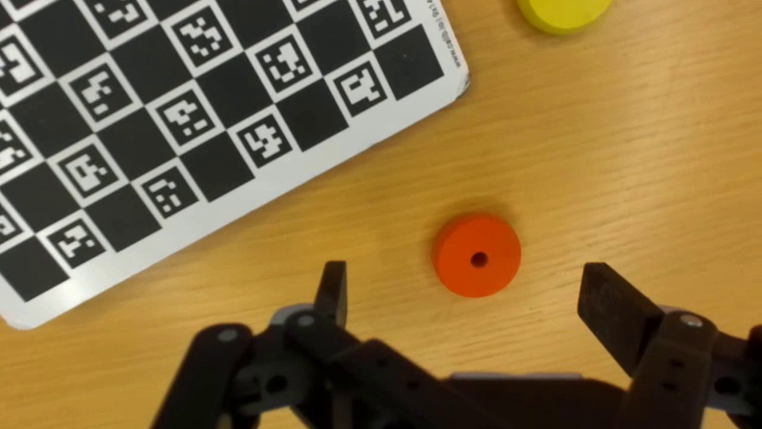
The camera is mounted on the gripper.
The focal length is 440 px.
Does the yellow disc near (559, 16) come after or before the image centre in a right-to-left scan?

before

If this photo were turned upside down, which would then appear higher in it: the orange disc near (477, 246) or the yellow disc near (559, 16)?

the orange disc

